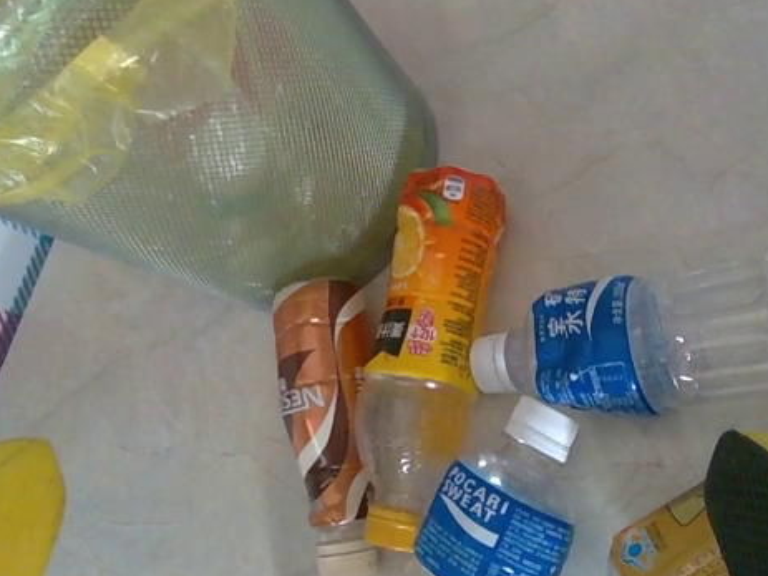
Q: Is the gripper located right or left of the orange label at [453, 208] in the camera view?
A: Left.
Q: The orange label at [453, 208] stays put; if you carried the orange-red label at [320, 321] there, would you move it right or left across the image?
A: Right.
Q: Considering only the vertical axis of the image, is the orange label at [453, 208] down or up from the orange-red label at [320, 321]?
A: Up.
